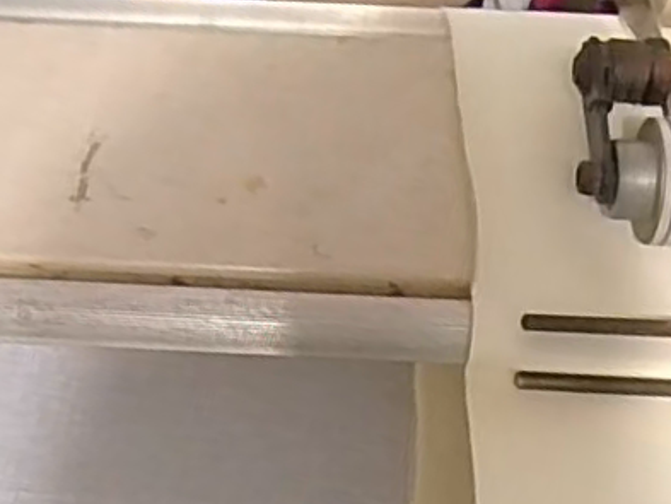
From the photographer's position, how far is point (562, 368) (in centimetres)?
34.8

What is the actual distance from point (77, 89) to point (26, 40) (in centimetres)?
4.3

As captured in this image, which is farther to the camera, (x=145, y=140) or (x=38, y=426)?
(x=38, y=426)

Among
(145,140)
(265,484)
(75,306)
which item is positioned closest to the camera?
(75,306)

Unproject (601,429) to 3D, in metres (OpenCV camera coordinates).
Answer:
(0.091, 0.060, 0.338)

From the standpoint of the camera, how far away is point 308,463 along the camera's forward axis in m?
0.440

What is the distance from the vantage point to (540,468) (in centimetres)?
32.6

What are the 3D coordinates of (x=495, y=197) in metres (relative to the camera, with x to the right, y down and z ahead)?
(0.061, -0.021, 0.368)

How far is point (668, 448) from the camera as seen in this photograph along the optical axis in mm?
332

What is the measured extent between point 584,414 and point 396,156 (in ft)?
0.403

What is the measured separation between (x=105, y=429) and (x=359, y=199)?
0.161 m

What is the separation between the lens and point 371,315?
0.349 metres

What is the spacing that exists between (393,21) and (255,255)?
0.457 feet

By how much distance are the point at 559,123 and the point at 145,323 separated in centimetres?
18.2

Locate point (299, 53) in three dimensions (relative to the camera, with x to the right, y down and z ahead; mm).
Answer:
(-16, -86, 424)

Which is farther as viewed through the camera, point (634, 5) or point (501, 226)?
point (634, 5)

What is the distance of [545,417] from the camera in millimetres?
340

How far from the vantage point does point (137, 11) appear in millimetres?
447

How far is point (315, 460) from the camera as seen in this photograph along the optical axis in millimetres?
441

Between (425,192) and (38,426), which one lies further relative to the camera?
(38,426)

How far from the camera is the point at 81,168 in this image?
386mm

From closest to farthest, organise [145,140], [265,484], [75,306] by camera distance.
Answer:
[75,306], [145,140], [265,484]
